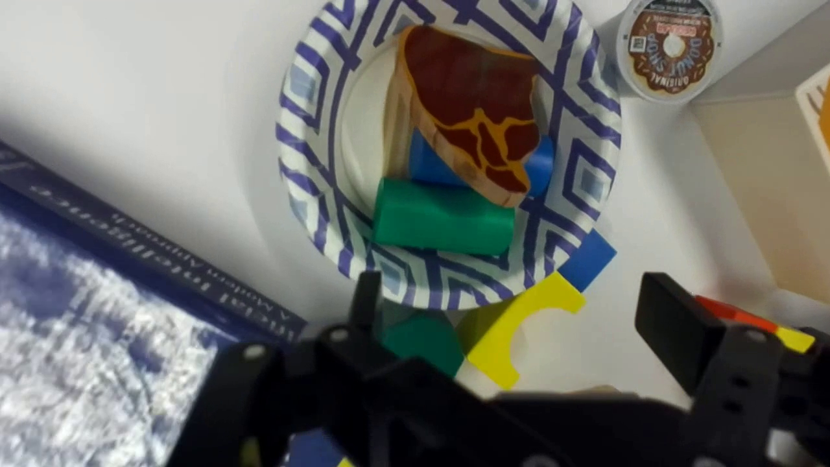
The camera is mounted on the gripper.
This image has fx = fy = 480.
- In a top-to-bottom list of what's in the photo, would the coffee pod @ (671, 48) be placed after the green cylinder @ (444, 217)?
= no
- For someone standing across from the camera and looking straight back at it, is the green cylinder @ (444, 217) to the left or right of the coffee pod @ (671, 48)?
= right
